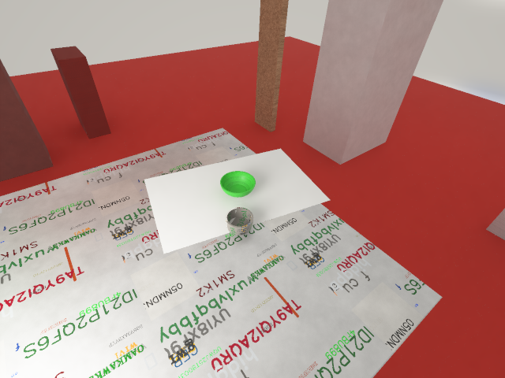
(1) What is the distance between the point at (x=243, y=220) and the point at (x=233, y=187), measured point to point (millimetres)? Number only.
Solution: 143
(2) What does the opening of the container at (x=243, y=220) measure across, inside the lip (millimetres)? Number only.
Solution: 66
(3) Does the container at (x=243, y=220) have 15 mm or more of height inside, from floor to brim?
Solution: Yes
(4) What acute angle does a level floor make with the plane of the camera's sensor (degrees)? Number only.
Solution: 49
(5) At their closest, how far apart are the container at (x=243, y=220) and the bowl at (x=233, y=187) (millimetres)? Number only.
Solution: 53
